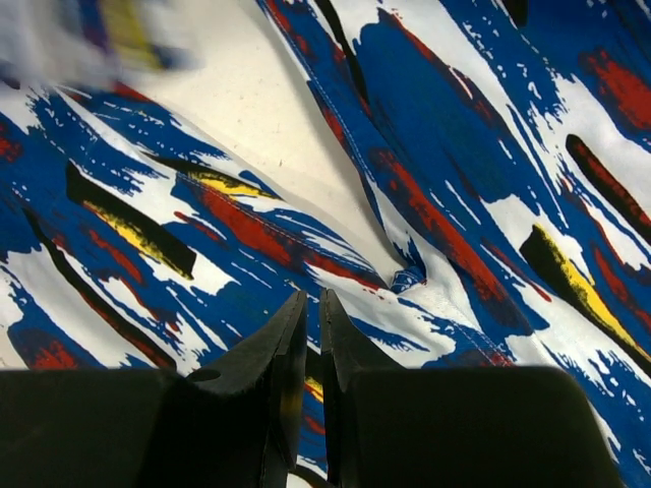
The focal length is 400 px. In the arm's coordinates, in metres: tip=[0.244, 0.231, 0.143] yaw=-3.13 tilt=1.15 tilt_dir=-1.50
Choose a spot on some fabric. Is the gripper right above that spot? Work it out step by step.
Fabric: at (495, 146)
Where the gripper would land: (346, 324)
Offset right in the image ≈ 0.100 m
Offset up in the image ≈ 0.106 m
Image right, in the arm's axes = (cos(yaw), sin(yaw)) = (cos(-3.13), sin(-3.13)) = (-1.000, -0.012)
Image up, in the arm's axes = (-sin(yaw), cos(yaw)) = (0.012, -1.000)
Move = offset right × image right + offset up × image up = 0.100 × (-1.000, -0.012) + 0.106 × (0.012, -1.000) = (-0.099, -0.107) m
Target = tip + move = (0.244, 0.231) + (-0.099, -0.107) = (0.145, 0.124) m
Distance to move = √((-0.099)² + (-0.107)²) = 0.146 m
Lined up (within 0.02 m)? 0.146 ≥ 0.02, so no
